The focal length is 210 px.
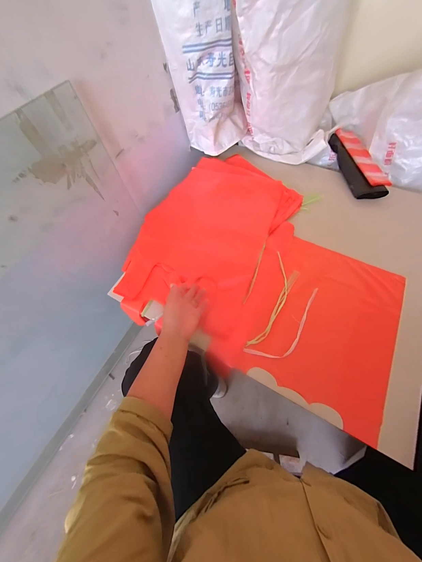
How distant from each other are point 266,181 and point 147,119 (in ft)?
1.324

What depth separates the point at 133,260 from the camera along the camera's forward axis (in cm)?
62.8

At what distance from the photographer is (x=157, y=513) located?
0.256 metres

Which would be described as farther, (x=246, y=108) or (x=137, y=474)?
(x=246, y=108)

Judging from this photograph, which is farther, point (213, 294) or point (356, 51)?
point (356, 51)

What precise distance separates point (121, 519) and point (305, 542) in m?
0.210

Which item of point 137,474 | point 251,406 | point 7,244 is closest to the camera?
point 137,474

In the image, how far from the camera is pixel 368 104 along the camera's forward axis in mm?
712

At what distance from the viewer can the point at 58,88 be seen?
0.387m

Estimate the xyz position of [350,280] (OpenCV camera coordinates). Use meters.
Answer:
(0.394, -0.001, 0.583)

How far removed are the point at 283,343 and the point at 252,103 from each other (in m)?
0.745

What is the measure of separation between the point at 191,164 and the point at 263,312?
68.9 centimetres

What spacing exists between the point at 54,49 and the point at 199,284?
1.711 ft

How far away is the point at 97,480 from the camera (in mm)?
263

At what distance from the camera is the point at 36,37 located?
0.341m

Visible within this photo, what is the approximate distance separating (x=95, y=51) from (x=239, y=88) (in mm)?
472

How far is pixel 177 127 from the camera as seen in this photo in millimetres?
719

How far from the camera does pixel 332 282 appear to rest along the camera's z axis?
1.890 feet

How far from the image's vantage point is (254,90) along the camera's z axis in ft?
2.071

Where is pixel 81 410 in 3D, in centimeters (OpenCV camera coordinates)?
(-51.9, 52.0, 82.8)

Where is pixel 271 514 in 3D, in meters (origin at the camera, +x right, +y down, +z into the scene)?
(0.078, 0.302, 0.268)

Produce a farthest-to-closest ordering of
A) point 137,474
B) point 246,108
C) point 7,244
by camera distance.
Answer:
point 246,108 > point 7,244 > point 137,474

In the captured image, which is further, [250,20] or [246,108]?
[246,108]
